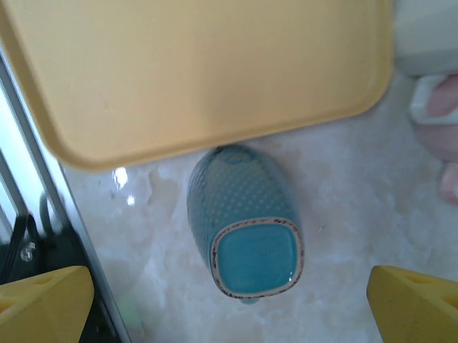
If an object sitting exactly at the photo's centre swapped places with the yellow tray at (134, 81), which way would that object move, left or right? Left.
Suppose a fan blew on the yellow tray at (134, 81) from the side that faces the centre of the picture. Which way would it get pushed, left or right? Left.
